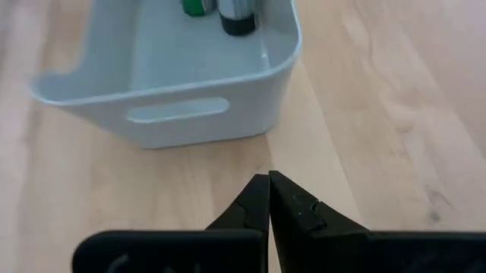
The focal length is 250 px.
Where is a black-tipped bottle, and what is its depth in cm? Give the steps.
Position in the image: (233, 23)
Endpoints: (221, 18), (254, 18)
Size in pixels = 254 - 221 = 33 px
Actual size: about 2.8 cm
Distance = focal length * actual size / size in pixels = 250 * 2.8 / 33 = 21.2 cm
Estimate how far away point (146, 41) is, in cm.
23.6
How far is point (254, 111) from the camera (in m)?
0.15
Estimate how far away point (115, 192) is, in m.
0.18
